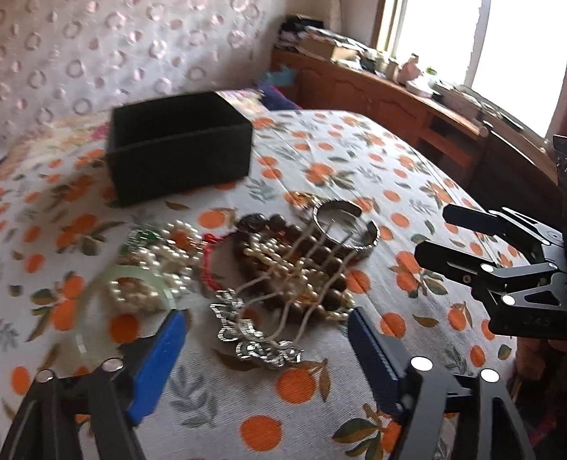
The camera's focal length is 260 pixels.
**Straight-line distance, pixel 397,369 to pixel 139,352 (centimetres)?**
8.5

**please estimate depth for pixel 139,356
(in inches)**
2.7

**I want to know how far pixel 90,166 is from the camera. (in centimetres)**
23.7

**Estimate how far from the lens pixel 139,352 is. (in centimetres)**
7.0

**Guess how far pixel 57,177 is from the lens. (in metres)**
0.217

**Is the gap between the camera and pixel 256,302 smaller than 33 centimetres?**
Yes.

